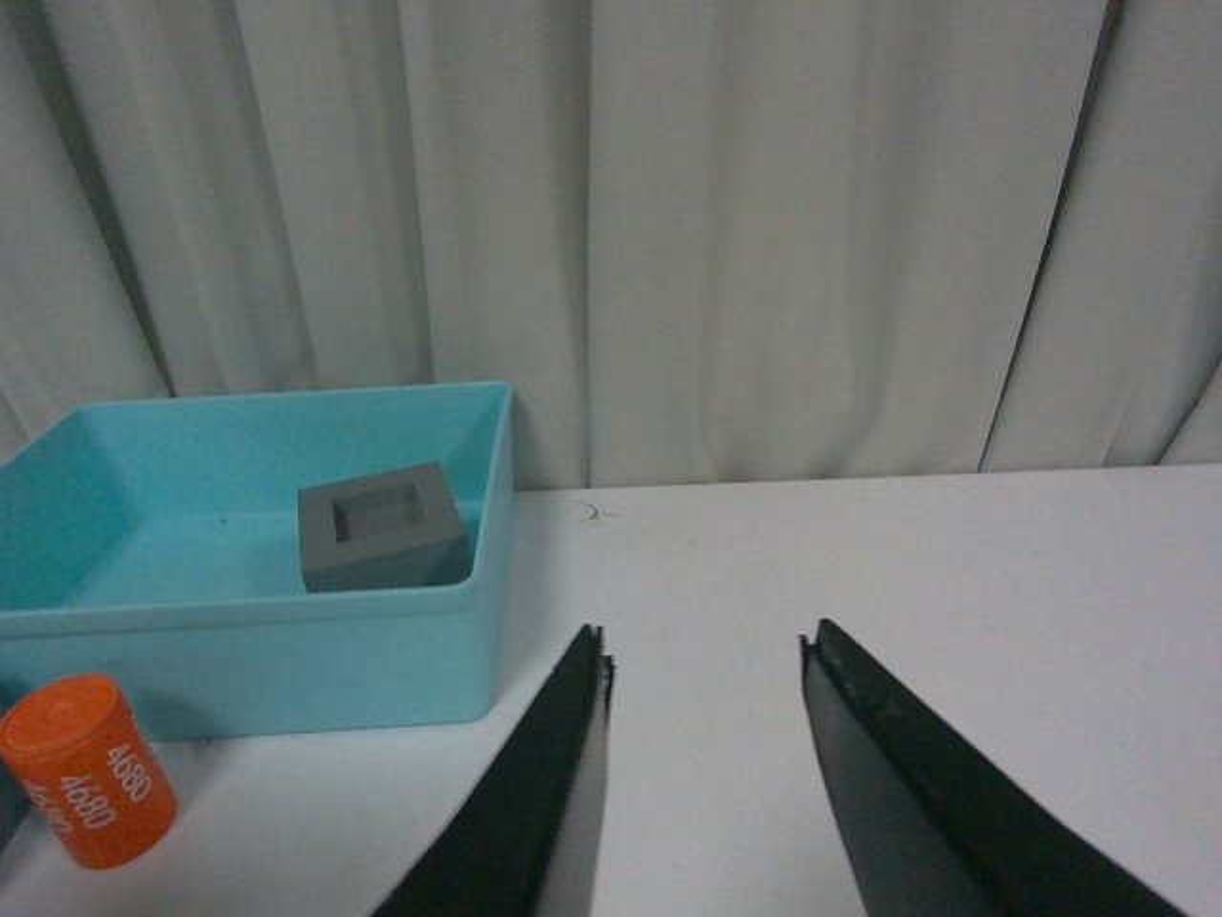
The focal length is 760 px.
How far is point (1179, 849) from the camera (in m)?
0.35
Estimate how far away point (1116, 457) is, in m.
0.62
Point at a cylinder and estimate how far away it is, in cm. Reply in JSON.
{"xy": [86, 768], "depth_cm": 31.9}
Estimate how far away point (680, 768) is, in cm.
39.0
